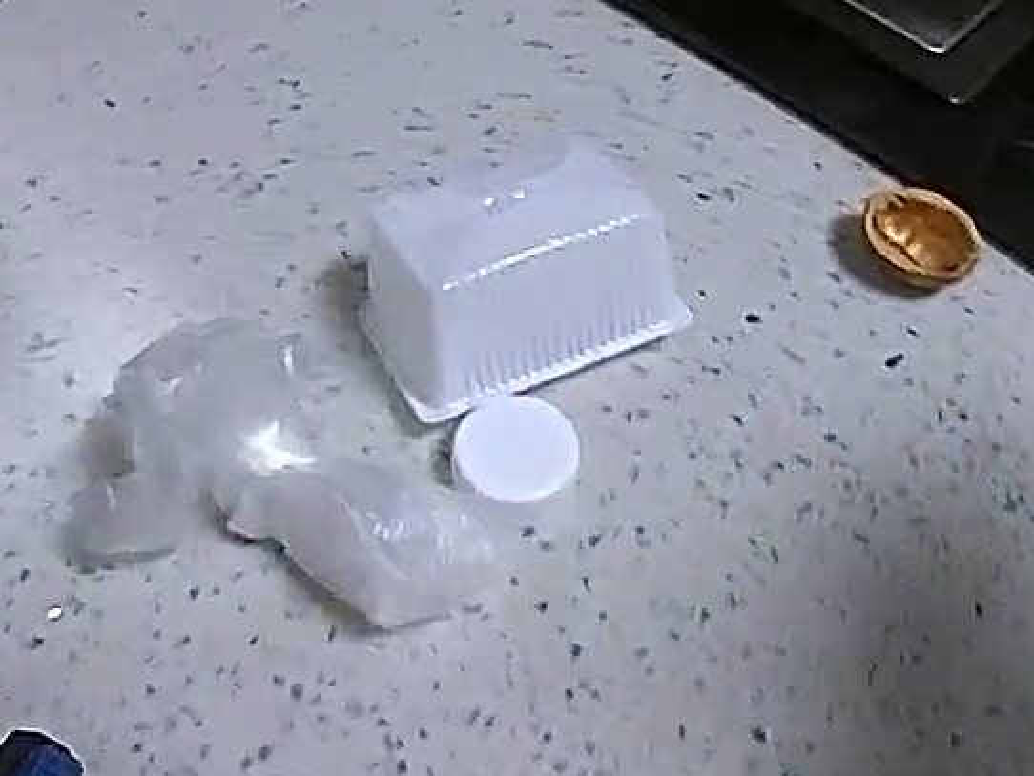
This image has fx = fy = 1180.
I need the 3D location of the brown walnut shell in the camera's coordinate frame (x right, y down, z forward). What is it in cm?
[10.6, -5.7, 34.6]
